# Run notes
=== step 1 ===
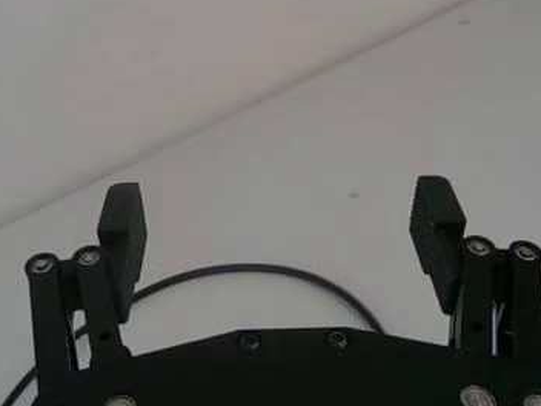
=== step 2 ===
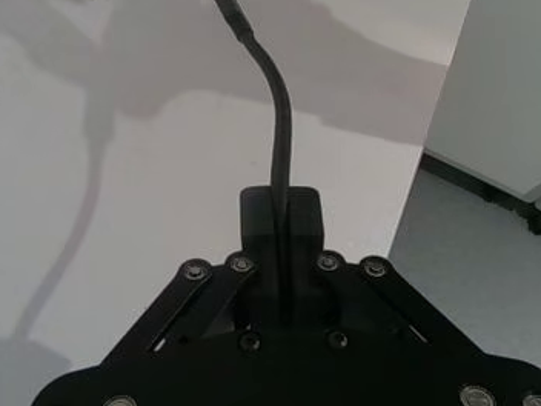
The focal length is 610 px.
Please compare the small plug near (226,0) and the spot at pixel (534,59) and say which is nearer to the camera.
The small plug near (226,0)
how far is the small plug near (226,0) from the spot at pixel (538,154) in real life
95.6 cm
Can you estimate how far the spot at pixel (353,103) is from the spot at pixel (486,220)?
110.5 cm
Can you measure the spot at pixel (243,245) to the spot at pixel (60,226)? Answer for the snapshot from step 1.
14.9 cm
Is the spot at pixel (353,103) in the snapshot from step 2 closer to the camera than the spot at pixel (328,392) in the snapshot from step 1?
No
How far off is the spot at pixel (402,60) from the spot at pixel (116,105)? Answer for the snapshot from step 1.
29.4 cm
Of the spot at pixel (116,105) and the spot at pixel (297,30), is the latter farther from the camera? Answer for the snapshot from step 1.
Yes
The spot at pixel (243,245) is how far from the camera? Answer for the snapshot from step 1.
39.4 cm
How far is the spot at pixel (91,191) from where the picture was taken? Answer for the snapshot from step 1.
47.2 cm
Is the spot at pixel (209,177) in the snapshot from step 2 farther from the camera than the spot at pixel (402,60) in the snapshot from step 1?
No
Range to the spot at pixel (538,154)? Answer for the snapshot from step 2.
117.6 cm
